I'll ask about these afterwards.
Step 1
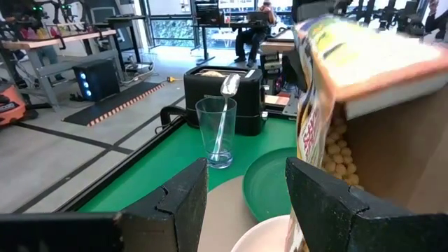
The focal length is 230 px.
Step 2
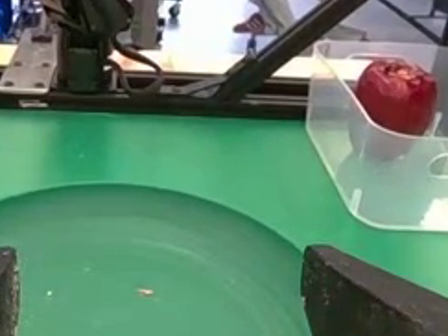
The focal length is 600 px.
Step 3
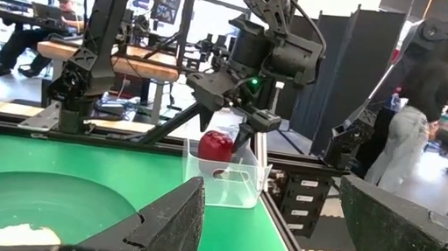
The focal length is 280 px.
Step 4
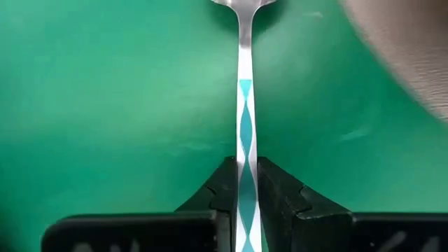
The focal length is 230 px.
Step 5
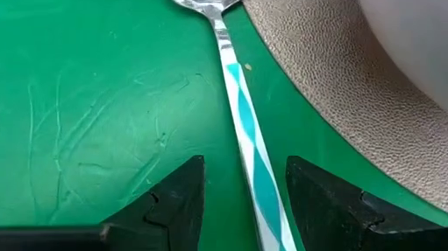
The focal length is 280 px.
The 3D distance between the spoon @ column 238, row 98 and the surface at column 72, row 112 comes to 7 cm.
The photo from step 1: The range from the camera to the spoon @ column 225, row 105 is 51 cm.
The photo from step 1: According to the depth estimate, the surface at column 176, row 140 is 64 cm from the camera.
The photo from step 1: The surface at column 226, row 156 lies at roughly 52 cm from the camera.
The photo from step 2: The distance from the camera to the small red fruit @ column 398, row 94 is 51 cm.
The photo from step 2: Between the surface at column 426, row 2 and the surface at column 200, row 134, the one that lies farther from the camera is the surface at column 426, row 2.
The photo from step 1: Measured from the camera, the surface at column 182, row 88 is 353 cm away.
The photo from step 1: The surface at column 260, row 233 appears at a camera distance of 28 cm.
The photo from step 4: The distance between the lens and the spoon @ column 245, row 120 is 10 cm.
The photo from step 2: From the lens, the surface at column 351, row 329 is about 9 cm away.
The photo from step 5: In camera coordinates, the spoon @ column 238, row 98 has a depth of 12 cm.
